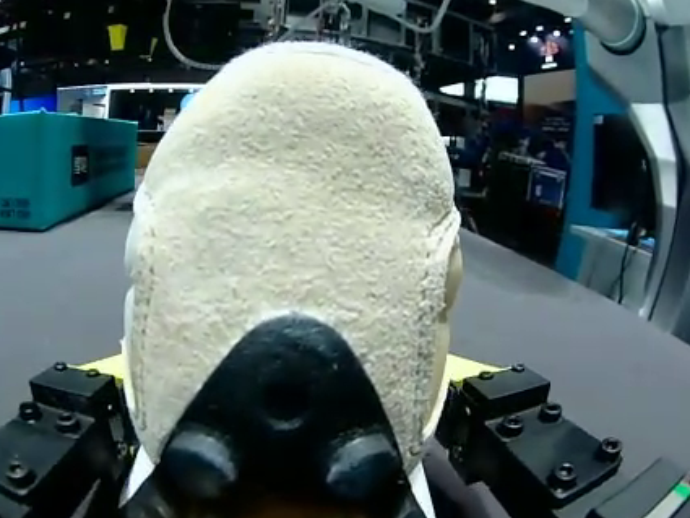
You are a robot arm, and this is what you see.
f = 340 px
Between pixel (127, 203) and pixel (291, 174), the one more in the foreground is pixel (291, 174).
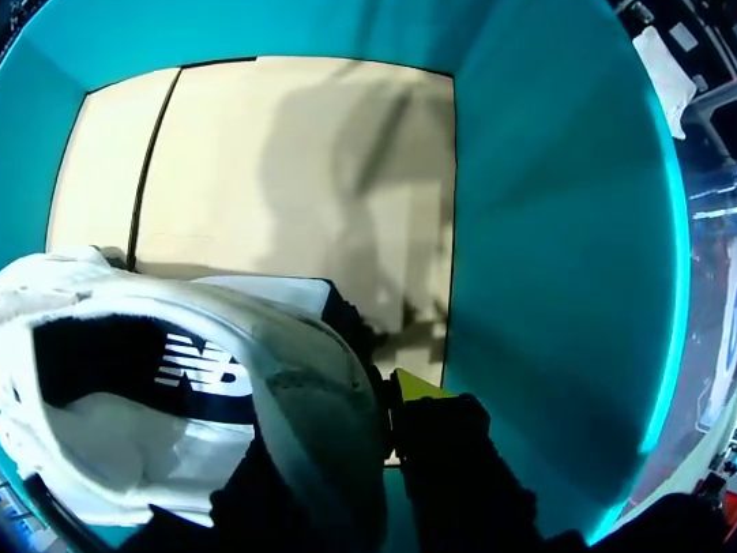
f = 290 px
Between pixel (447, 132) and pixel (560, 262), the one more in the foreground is pixel (560, 262).
